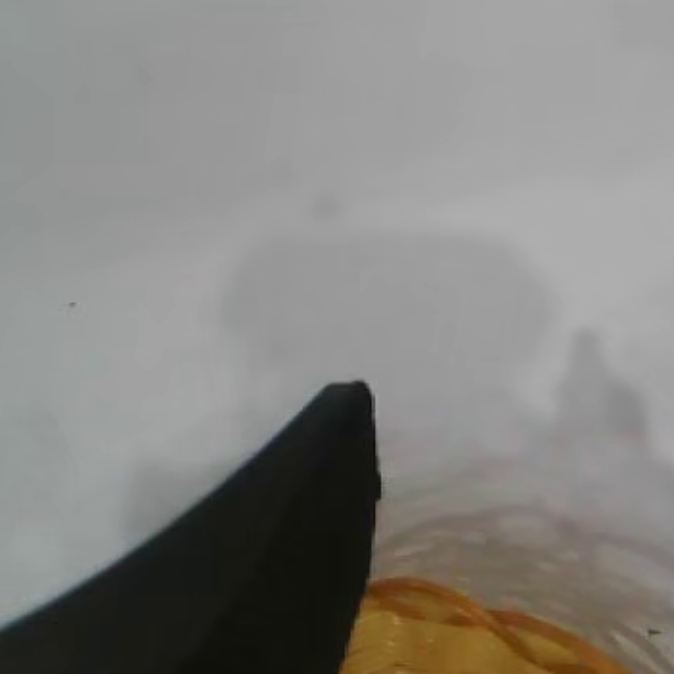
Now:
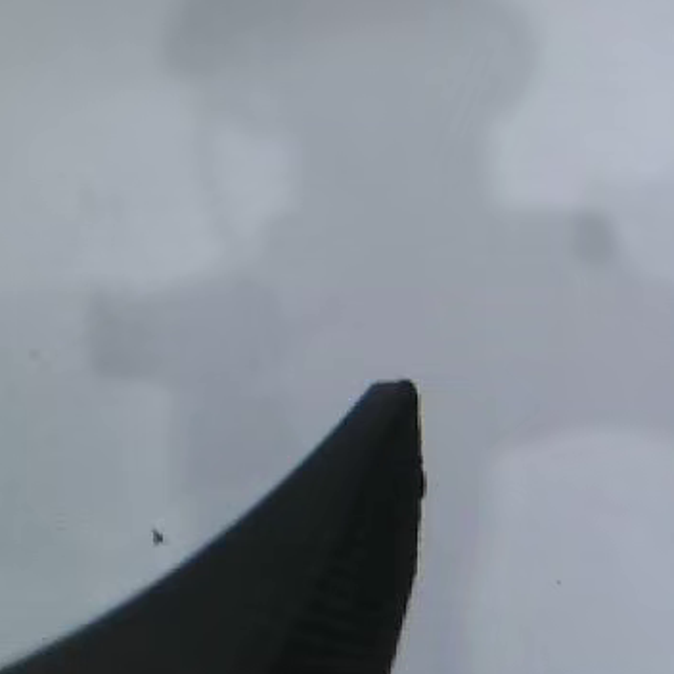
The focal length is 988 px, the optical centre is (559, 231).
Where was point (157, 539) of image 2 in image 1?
out of view
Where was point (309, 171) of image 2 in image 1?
out of view
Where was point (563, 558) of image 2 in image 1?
out of view
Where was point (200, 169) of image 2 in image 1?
out of view
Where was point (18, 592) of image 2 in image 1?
out of view
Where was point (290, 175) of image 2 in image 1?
out of view
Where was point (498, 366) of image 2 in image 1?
out of view
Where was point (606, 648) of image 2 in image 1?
out of view
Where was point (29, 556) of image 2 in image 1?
out of view
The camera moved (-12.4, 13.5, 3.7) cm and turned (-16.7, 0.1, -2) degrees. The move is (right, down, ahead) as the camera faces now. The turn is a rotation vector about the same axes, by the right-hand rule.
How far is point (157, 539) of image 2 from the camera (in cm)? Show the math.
Same point in image 1: out of view, so can't triangulate
Estimated depth: about 24.4 cm
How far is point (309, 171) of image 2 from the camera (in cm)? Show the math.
Same point in image 1: out of view, so can't triangulate
Estimated depth: about 23.6 cm
